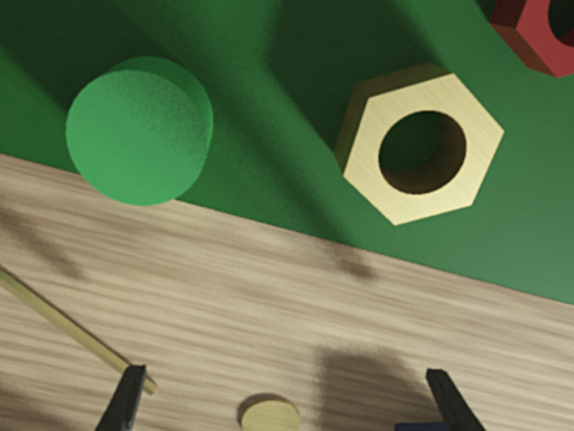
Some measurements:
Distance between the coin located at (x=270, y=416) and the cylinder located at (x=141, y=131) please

12.9 centimeters

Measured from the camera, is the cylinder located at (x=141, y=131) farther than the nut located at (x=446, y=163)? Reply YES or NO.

NO

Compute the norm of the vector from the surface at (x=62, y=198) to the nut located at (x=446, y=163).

12.0 centimeters

